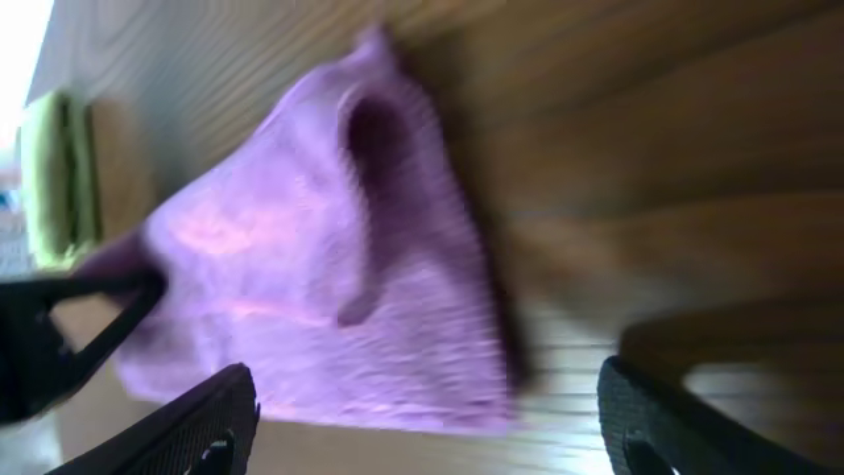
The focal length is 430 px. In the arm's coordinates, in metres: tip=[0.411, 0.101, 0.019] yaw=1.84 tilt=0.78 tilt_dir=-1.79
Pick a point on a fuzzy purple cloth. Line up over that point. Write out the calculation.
Fuzzy purple cloth: pixel (311, 248)
Where the gripper would land: (485, 358)
Gap right in the picture ≈ -0.069 m
Gap up in the picture ≈ 0.024 m
Picture right, in the arm's axes = (cos(yaw), sin(yaw)) = (cos(1.84), sin(1.84)) = (-0.266, 0.964)
Picture up, in the arm's axes = (-sin(yaw), cos(yaw)) = (-0.964, -0.266)
Move = gap right * picture right + gap up * picture up = -0.069 * (-0.266, 0.964) + 0.024 * (-0.964, -0.266) = (-0.005, -0.073) m
Goal = tip + move = (0.411, 0.101) + (-0.005, -0.073) = (0.406, 0.028) m
Distance to move = sqrt((-0.005)^2 + (-0.073)^2) = 0.073 m
Lined up before the move (within 0.02 m)? 0.073 >= 0.02, so no
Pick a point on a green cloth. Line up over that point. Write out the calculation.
Green cloth: pixel (57, 160)
Where the gripper would land: (485, 358)
Gap right in the picture ≈ -0.433 m
Gap up in the picture ≈ 0.075 m
Picture right, in the arm's axes = (cos(yaw), sin(yaw)) = (cos(1.84), sin(1.84)) = (-0.266, 0.964)
Picture up, in the arm's axes = (-sin(yaw), cos(yaw)) = (-0.964, -0.266)
Move = gap right * picture right + gap up * picture up = -0.433 * (-0.266, 0.964) + 0.075 * (-0.964, -0.266) = (0.043, -0.437) m
Goal = tip + move = (0.411, 0.101) + (0.043, -0.437) = (0.454, -0.336) m
Distance to move = sqrt(0.043^2 + (-0.437)^2) = 0.439 m
Lined up before the move (within 0.02 m)? 0.439 >= 0.02, so no
